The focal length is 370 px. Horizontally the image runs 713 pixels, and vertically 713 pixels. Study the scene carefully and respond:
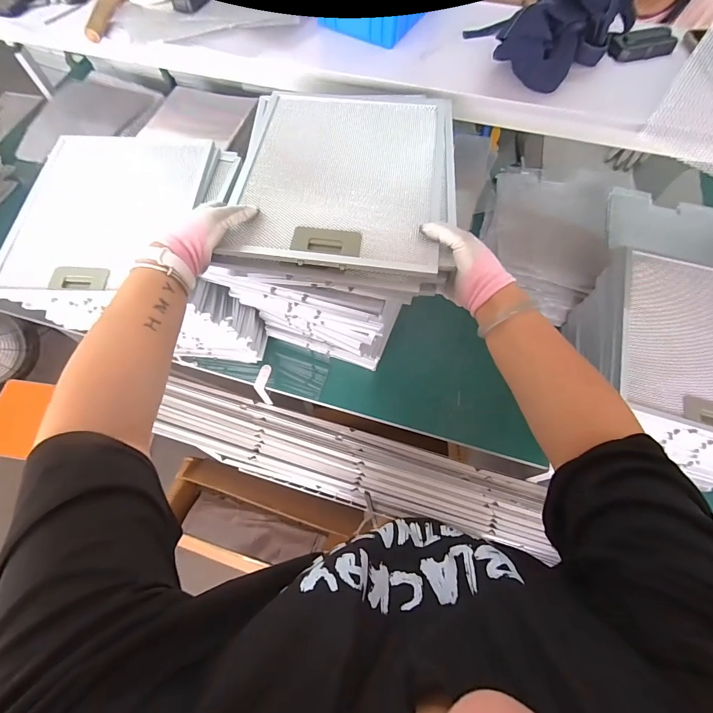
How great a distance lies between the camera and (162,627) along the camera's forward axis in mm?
220

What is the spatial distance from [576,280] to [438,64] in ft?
1.804

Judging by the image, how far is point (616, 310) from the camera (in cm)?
67.0

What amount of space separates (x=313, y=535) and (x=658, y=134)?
1193 mm

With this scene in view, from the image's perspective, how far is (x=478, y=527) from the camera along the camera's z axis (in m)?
0.883

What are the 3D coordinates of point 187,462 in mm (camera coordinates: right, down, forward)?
(-492, 309, 1076)

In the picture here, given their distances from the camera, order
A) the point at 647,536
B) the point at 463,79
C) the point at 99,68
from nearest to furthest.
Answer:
the point at 647,536
the point at 463,79
the point at 99,68

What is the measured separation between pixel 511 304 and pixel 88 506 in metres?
0.433

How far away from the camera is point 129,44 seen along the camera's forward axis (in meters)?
0.663

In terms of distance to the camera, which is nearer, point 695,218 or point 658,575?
point 658,575

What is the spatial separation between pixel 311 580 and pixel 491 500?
0.740 meters

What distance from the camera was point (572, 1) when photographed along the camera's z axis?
579 millimetres

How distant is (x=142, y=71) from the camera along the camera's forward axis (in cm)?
120.2

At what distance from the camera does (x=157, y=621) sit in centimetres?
22.1

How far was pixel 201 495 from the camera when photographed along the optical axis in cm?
115.7

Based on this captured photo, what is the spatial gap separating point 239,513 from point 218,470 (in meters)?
0.156

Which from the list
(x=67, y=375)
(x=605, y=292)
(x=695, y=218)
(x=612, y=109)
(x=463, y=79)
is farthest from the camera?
(x=695, y=218)

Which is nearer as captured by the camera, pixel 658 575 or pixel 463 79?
pixel 658 575

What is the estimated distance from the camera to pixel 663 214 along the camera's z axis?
101.5cm

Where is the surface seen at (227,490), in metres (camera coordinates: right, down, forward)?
(-0.391, 0.406, 1.117)

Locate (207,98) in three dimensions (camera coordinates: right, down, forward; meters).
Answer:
(-0.477, -0.829, 1.183)

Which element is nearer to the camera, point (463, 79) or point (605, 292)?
point (463, 79)

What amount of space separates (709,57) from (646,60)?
0.090m
